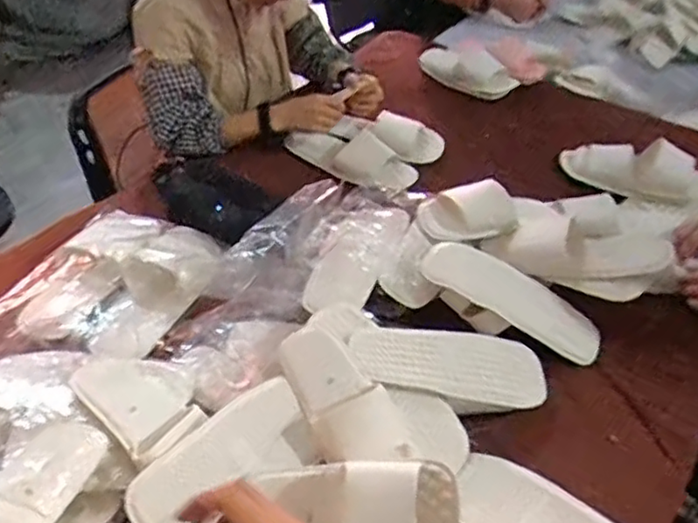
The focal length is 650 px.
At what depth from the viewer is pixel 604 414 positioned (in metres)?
0.940

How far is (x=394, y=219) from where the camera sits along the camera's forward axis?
1013mm

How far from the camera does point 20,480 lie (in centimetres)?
66.2

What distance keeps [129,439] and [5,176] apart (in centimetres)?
193.8

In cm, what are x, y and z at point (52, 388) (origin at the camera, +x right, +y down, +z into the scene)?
(-34.4, 14.7, 75.4)

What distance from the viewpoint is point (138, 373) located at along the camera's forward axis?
0.823 meters

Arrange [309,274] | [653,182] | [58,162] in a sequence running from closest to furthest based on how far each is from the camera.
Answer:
[309,274] < [653,182] < [58,162]

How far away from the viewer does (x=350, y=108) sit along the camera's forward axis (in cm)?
134.9

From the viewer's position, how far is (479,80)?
4.749 ft

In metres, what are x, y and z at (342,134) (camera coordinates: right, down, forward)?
(-0.013, -0.247, 1.267)

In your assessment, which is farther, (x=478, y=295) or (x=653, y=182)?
(x=653, y=182)

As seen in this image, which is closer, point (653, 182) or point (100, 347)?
point (100, 347)

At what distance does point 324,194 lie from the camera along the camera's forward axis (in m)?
1.020

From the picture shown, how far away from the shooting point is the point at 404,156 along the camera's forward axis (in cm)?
123.6

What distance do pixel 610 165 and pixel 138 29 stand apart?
3.167ft

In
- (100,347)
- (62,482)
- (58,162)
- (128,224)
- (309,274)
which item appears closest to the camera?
(62,482)

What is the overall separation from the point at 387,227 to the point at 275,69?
0.622 metres

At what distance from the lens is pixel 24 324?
0.845 metres

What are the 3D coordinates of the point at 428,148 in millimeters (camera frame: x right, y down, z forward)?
(153, -219, 1259)

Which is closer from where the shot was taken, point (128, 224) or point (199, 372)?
point (199, 372)

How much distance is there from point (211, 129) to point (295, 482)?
0.752 metres

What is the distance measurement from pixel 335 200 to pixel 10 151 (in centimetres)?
177.7

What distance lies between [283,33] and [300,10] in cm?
6.2
